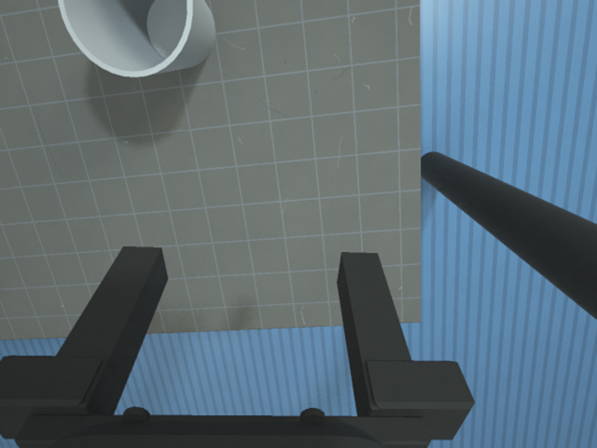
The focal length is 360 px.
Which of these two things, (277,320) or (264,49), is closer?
(264,49)

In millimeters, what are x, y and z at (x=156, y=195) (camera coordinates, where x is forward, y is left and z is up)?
(309, 123, 25)

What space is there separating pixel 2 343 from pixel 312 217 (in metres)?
1.761

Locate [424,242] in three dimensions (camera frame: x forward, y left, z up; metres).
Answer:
(1.179, -0.416, -0.060)

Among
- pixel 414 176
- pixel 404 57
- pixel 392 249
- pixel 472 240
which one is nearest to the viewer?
pixel 404 57

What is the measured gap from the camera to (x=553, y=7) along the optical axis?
3.098ft

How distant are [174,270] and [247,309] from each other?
7.7 centimetres

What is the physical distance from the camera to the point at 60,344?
1.446 metres

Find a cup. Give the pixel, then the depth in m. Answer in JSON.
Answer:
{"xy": [141, 34], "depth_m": 0.257}

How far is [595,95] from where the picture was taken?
100.1 cm

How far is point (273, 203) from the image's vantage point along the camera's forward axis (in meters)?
0.303

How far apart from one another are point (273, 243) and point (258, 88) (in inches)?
5.01

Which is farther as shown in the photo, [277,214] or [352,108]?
[277,214]

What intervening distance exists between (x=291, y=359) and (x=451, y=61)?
3.736 ft

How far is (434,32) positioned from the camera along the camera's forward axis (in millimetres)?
985

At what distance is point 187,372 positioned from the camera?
4.712 feet

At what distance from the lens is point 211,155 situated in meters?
0.294

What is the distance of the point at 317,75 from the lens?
268 millimetres
